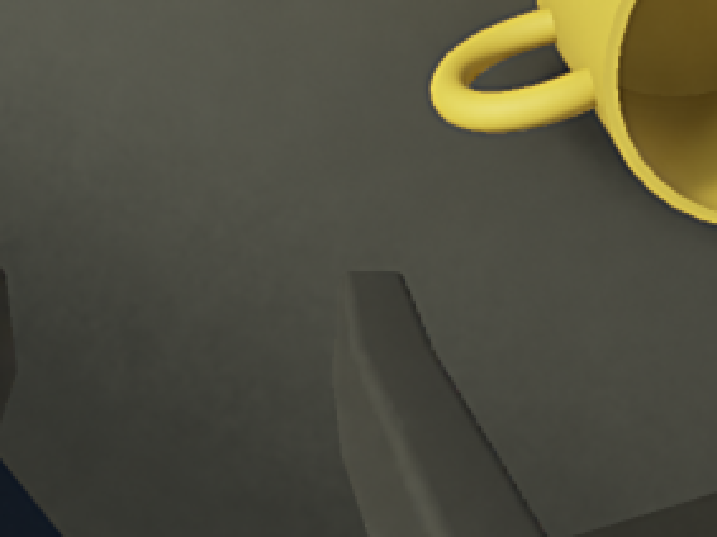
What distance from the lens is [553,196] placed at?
35.6 centimetres

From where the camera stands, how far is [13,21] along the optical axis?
1.027 ft

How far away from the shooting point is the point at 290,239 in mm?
359

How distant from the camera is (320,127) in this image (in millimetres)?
338

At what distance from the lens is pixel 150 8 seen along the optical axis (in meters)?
0.314

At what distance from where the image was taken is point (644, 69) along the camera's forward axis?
0.330 m
